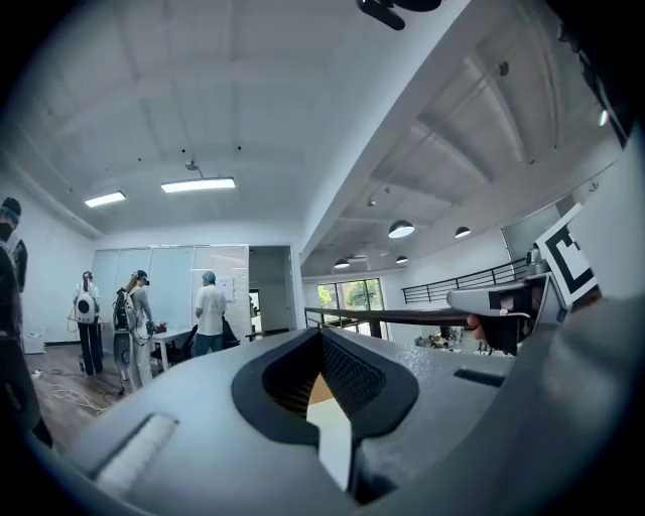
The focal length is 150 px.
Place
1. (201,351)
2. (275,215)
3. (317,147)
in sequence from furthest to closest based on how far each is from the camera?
(275,215) → (317,147) → (201,351)

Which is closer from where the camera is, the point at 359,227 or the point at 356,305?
the point at 359,227

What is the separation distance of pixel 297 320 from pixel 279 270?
3356mm

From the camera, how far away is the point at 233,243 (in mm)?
2856

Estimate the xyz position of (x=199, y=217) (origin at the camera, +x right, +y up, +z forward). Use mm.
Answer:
(-2627, 829, 2745)

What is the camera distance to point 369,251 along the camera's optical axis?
5836 millimetres

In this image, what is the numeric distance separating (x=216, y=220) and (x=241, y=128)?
1.909m

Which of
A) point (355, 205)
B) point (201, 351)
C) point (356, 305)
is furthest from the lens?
point (356, 305)

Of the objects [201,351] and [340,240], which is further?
[340,240]

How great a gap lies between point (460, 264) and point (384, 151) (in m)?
5.905

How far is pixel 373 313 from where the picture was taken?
1073 mm

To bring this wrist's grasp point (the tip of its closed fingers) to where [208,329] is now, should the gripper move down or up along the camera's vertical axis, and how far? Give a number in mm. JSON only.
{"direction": "down", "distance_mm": 935}

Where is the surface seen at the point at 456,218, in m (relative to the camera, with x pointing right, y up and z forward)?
(4.854, 1.321, 4.255)

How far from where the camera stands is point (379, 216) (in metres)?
4.595

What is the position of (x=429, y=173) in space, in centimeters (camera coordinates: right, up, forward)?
(268.9, 199.2, 296.7)

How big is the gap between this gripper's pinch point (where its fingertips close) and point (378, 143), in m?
1.250

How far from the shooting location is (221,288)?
252.7 cm

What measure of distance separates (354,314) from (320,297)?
530.2cm

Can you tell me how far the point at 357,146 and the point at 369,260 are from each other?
5085 mm

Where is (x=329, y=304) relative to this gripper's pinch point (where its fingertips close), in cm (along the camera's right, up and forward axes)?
(40.2, -214.7, 638.9)

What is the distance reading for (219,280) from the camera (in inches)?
100.64

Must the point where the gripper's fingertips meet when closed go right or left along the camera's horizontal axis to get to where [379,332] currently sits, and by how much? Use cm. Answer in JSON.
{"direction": "right", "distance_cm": 43.8}

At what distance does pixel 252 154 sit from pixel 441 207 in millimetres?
5724

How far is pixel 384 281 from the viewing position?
279.34 inches

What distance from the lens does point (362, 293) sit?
714.1cm

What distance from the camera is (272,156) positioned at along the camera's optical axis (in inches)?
96.21
